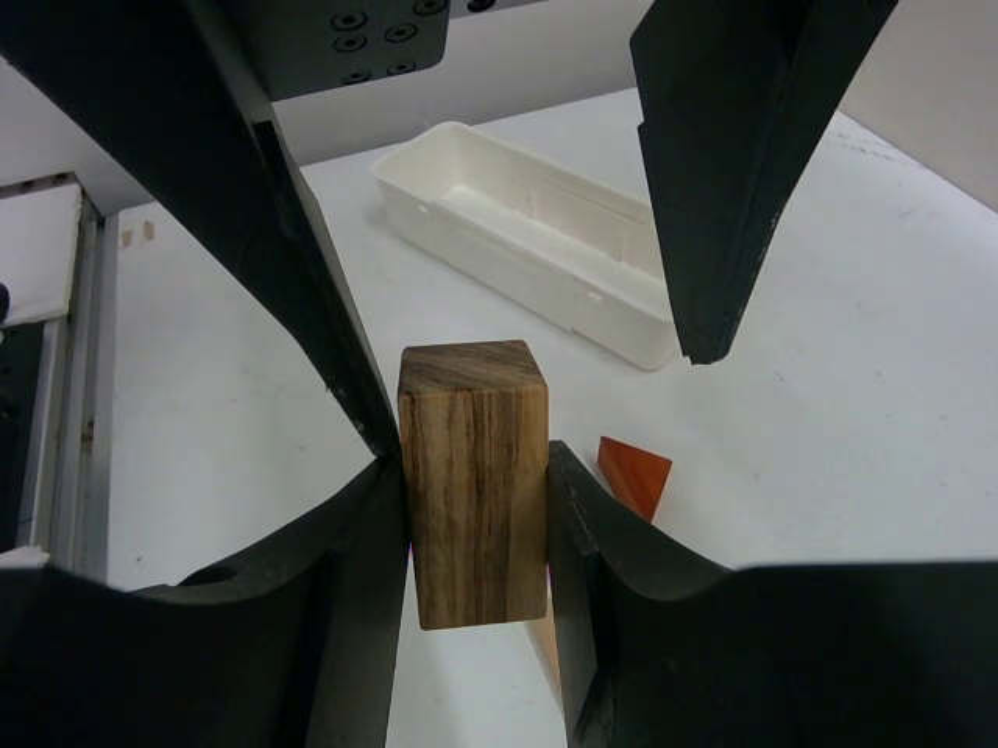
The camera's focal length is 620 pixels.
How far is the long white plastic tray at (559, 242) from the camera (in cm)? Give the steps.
Real size: about 10.6 cm
Opposite edges: (506, 295), (569, 171)
Size in the image = sqrt((569 - 506)^2 + (295 - 171)^2) = 139 px
Distance = focal length * real size / size in the image = 620 * 10.6 / 139 = 47.3 cm
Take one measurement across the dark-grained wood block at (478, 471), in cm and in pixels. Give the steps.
Real size: about 6.5 cm
Opposite edges: (468, 344), (490, 622)
Size in the image = sqrt((490 - 468)^2 + (622 - 344)^2) = 279 px
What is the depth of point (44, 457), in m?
0.389
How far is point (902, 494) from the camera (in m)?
0.347
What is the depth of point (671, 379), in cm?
40.8
